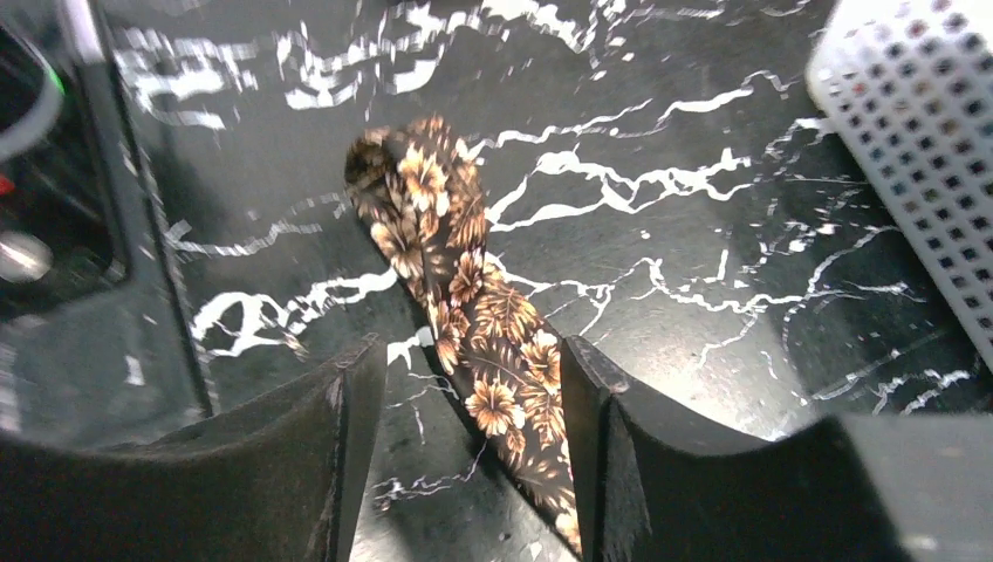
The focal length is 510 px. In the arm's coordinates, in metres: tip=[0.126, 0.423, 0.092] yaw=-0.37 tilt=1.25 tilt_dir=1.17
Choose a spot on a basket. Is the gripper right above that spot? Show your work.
Basket: pixel (901, 63)
Going straight down, the gripper lands at: (463, 386)
Offset right in the image ≈ 0.194 m
Offset up in the image ≈ 0.136 m
Image right, in the arm's axes = (cos(yaw), sin(yaw)) = (cos(-0.37), sin(-0.37)) = (0.932, -0.362)
Image up, in the arm's axes = (-sin(yaw), cos(yaw)) = (0.362, 0.932)
Move = offset right × image right + offset up × image up = 0.194 × (0.932, -0.362) + 0.136 × (0.362, 0.932) = (0.230, 0.057) m
Target = tip + move = (0.126, 0.423) + (0.230, 0.057) = (0.356, 0.480) m
Distance to move = √(0.230² + 0.057²) = 0.237 m
Lined up (within 0.02 m)? 0.237 ≥ 0.02, so no
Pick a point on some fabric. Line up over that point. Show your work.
Fabric: pixel (411, 178)
Going straight down, the gripper lands at: (463, 386)
Offset right in the image ≈ -0.022 m
Offset up in the image ≈ 0.071 m
Image right, in the arm's axes = (cos(yaw), sin(yaw)) = (cos(-0.37), sin(-0.37)) = (0.932, -0.362)
Image up, in the arm's axes = (-sin(yaw), cos(yaw)) = (0.362, 0.932)
Move = offset right × image right + offset up × image up = -0.022 × (0.932, -0.362) + 0.071 × (0.362, 0.932) = (0.005, 0.074) m
Target = tip + move = (0.126, 0.423) + (0.005, 0.074) = (0.131, 0.497) m
Distance to move = √(0.005² + 0.074²) = 0.074 m
Lined up to begin with (within 0.02 m)? 0.074 ≥ 0.02, so no
